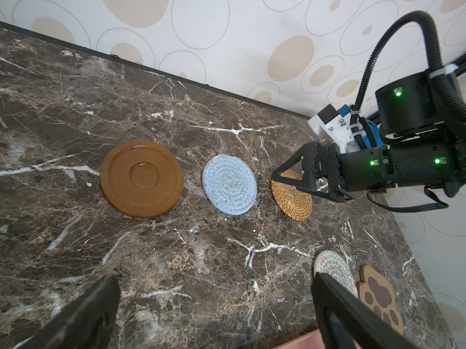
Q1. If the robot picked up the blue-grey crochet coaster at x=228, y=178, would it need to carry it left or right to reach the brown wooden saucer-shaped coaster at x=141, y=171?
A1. Left.

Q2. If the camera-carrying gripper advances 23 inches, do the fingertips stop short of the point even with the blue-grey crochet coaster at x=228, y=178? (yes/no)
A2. No.

